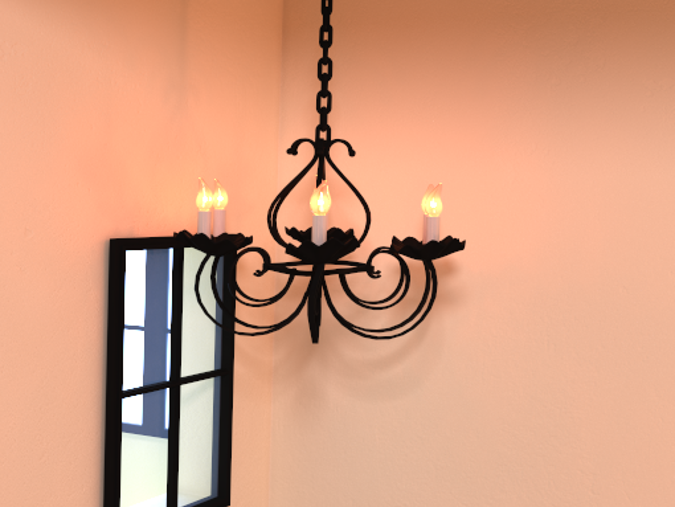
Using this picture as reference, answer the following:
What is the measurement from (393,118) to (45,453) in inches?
43.8

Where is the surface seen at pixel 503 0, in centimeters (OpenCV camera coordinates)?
(37, -56, 262)

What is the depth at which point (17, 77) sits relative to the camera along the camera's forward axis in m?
2.07

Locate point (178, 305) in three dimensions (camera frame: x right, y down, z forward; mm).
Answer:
(-341, 110, 2503)

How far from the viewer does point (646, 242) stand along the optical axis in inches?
97.7

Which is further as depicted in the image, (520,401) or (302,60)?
(302,60)

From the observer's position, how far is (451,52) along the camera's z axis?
267 cm

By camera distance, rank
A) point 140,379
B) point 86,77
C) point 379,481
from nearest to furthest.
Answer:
point 86,77 → point 140,379 → point 379,481

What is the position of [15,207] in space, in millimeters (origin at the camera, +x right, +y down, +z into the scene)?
(-574, -83, 2076)

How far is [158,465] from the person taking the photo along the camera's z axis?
2.51 metres

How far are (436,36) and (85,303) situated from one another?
102 centimetres

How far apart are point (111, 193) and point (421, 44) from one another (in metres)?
0.84

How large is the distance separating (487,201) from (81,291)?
0.94 meters

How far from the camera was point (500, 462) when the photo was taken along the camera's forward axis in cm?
266

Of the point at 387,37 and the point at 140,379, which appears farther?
the point at 387,37

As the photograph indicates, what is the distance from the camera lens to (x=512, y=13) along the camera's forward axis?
261 cm

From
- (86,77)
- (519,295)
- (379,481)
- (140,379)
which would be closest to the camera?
(86,77)

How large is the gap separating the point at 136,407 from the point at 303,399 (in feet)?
1.86

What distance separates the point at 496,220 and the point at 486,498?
0.63 m

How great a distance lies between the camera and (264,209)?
2840 millimetres

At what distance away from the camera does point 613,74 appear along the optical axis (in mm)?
2504

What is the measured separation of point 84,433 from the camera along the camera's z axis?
229cm

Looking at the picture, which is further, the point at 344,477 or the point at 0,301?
the point at 344,477
